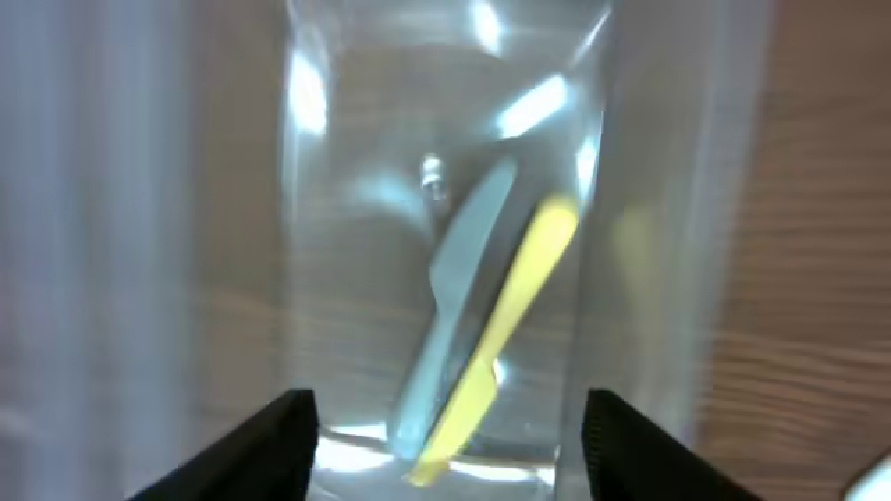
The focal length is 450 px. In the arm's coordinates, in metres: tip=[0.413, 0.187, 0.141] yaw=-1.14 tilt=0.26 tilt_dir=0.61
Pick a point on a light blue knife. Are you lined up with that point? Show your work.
Light blue knife: at (453, 285)
Where the gripper would land: (456, 267)
Offset right in the image ≈ -0.001 m
Offset up in the image ≈ -0.010 m
Image right, in the arm's axes = (cos(yaw), sin(yaw)) = (cos(-1.14), sin(-1.14)) = (0.418, -0.909)
Image up, in the arm's axes = (-sin(yaw), cos(yaw)) = (0.909, 0.418)
Move = offset right × image right + offset up × image up = -0.001 × (0.418, -0.909) + (-0.010) × (0.909, 0.418) = (-0.010, -0.003) m
Target = tip + move = (0.413, 0.187) + (-0.010, -0.003) = (0.403, 0.184) m
Distance to move = √((-0.010)² + (-0.003)²) = 0.010 m
Lined up (within 0.02 m)? 0.010 < 0.02, so yes
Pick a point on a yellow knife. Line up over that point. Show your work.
Yellow knife: at (511, 313)
Where the gripper would land: (456, 267)
Offset right in the image ≈ 0.029 m
Offset up in the image ≈ -0.025 m
Image right, in the arm's axes = (cos(yaw), sin(yaw)) = (cos(-1.14), sin(-1.14)) = (0.418, -0.909)
Image up, in the arm's axes = (-sin(yaw), cos(yaw)) = (0.909, 0.418)
Move = offset right × image right + offset up × image up = 0.029 × (0.418, -0.909) + (-0.025) × (0.909, 0.418) = (-0.011, -0.037) m
Target = tip + move = (0.413, 0.187) + (-0.011, -0.037) = (0.402, 0.150) m
Distance to move = √((-0.011)² + (-0.037)²) = 0.039 m
Lined up already (within 0.02 m)? 0.039 ≥ 0.02, so no
